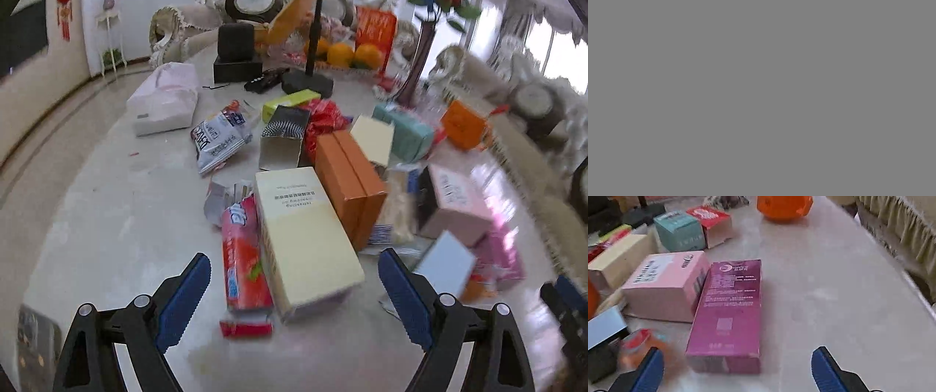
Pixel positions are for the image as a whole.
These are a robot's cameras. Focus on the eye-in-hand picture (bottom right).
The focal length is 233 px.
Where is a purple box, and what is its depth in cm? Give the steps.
Location: (729, 313)
Edge pixels: (694, 315), (761, 317)
Size in the image = sqrt((761 - 694)^2 + (317 - 315)^2) = 67 px
Physical size: about 5.6 cm
Distance from the camera = focal length * physical size / size in the image = 233 * 5.6 / 67 = 19.5 cm
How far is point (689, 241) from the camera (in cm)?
32.1
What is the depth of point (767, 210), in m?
0.38
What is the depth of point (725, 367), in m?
0.17
